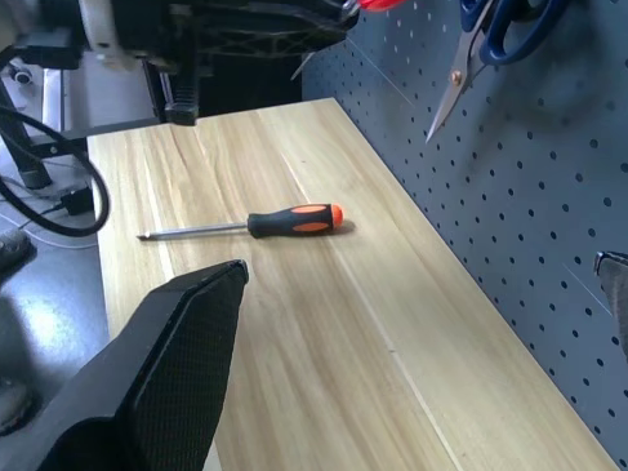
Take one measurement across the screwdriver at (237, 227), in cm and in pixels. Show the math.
Real size ≈ 18.2 cm
Edges: (140, 238), (342, 216)
Apparent size = √((342 − 140)² + (238 − 216)²) = 203 px
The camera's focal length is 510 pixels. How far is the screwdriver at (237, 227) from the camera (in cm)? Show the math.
Depth = focal length × real size ÷ apparent size = 510 × 18.2 ÷ 203 = 45.7 cm
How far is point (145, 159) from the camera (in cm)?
54.0
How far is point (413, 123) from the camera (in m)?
0.480
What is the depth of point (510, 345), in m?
0.397
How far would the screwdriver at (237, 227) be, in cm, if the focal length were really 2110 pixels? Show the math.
Depth = focal length × real size ÷ apparent size = 2110 × 18.2 ÷ 203 = 189.2 cm
